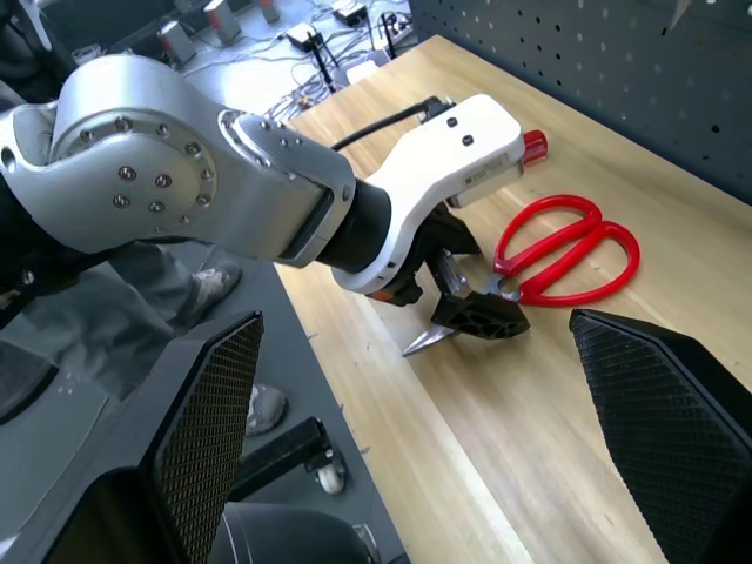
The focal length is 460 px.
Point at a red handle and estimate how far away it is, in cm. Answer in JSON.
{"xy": [508, 267], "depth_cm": 31.3}
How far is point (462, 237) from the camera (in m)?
0.281
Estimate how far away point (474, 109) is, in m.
0.232
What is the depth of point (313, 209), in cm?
21.3
